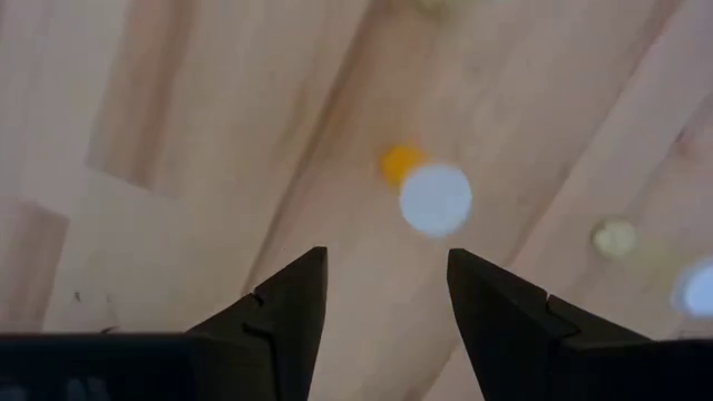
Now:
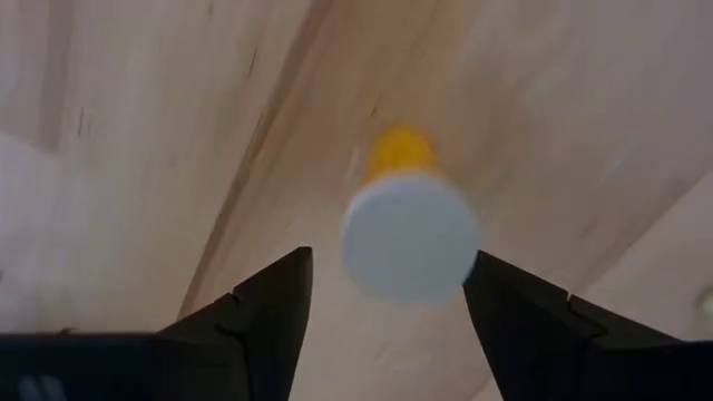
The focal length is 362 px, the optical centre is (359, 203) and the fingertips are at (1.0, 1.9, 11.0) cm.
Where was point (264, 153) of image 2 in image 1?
[308, 171]
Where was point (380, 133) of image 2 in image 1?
[387, 151]
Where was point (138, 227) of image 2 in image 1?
[204, 240]
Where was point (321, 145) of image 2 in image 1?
[348, 162]
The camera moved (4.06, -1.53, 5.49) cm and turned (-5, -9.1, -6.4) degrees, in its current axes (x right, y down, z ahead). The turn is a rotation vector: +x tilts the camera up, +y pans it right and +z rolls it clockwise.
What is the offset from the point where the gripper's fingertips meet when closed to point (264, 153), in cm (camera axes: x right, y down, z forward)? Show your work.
Same point in image 1: (308, 171)
Lens distortion: small
Corrected for the turn = (308, 171) rotated by (5, 9.1, 6.4) degrees = (371, 137)
Disparity in x = 371 - 264 = 107 px
Pixels from centre = 371 - 359 = 12 px
Depth = (focal length * move right - pixels from centre * move ahead) / disparity = (362 * 4.06 - 12 * 5.49) / 107 = (1469.72 - 65.88) / 107 = 1403.84 / 107 = 13.1 cm
Right of the camera = (x - centre x) * depth / focal length = (264 - 359) * 13.1 / 362 = -3.4 cm
Down from the camera = (y - centre y) * depth / focal length = (153 - 203) * 13.1 / 362 = -1.8 cm
From the fingertips = (right, down, depth) - fingertips = (-3.4, -1.8, 13.1) - (1.0, 1.9, 11.0) = (-4.4, -3.7, 2.1) cm
Between the fingers? no
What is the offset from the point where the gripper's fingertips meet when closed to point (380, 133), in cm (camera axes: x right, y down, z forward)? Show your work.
Same point in image 1: (387, 151)
Lens distortion: small
Corrected for the turn = (387, 151) rotated by (5, 9.1, 6.4) degrees = (455, 123)
Disparity in x = 455 - 380 = 75 px
Pixels from centre = 455 - 359 = 96 px
Depth = (focal length * move right - pixels from centre * move ahead) / disparity = (362 * 4.06 - 96 * 5.49) / 75 = (1469.72 - 527.04) / 75 = 942.68 / 75 = 12.6 cm
Right of the camera = (x - centre x) * depth / focal length = (380 - 359) * 12.6 / 362 = 0.7 cm
Down from the camera = (y - centre y) * depth / focal length = (133 - 203) * 12.6 / 362 = -2.4 cm
From the fingertips = (right, down, depth) - fingertips = (0.7, -2.4, 12.6) - (1.0, 1.9, 11.0) = (-0.3, -4.3, 1.6) cm
Between the fingers? no
